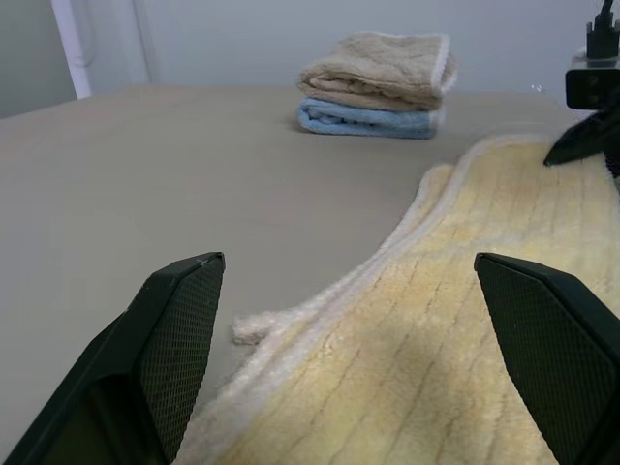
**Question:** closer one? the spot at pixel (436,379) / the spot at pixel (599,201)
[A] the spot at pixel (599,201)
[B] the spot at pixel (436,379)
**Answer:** B

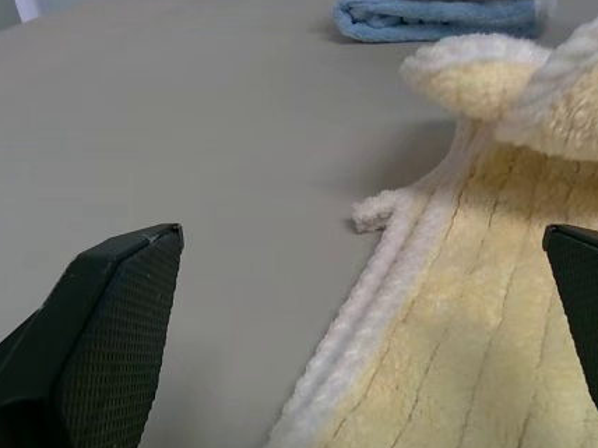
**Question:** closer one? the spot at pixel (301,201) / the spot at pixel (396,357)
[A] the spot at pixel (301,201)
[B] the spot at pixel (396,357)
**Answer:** B

